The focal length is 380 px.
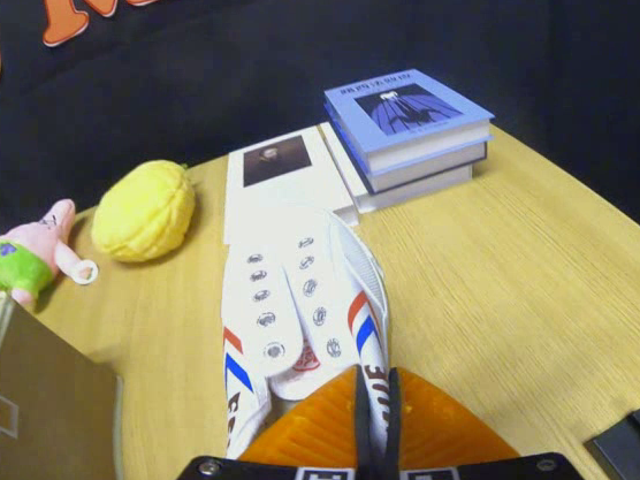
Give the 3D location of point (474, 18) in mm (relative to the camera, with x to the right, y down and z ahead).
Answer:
(314, -544, 626)

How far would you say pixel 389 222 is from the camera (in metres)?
0.440

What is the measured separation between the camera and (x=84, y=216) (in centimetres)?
70.2

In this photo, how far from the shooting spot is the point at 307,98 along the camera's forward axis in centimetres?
73.9

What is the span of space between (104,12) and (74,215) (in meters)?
0.465

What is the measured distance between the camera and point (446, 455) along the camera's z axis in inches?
3.19

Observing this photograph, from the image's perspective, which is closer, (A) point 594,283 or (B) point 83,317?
(A) point 594,283

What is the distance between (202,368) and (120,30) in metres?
0.699

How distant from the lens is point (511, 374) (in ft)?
0.836

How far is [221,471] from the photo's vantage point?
0.236 ft

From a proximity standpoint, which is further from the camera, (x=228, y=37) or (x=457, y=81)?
(x=457, y=81)

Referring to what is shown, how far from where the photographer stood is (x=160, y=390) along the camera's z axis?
13.39 inches

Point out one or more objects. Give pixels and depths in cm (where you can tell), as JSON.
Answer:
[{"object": "yellow plush", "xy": [146, 213], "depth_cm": 45.7}, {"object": "blue cover", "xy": [409, 123], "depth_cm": 41.8}, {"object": "beige storage box", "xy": [25, 410]}, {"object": "flat white book", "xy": [284, 175], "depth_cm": 52.7}, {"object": "pink star toy", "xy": [29, 254]}, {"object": "white sneaker", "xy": [302, 303]}]

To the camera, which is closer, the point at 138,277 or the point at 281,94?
the point at 138,277

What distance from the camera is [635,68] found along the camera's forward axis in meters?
0.484

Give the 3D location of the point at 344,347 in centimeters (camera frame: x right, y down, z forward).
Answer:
(0.9, 5.0, 14.7)

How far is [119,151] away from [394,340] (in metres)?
0.741

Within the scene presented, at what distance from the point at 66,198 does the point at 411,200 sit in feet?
2.740
